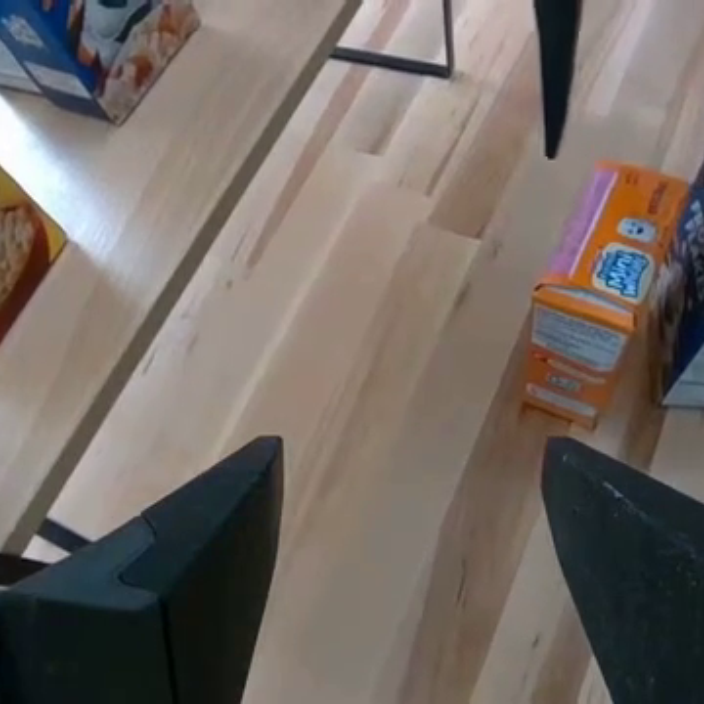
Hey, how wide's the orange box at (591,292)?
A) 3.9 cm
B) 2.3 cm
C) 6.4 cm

A)

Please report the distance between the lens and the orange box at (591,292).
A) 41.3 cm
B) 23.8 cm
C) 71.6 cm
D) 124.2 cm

B)

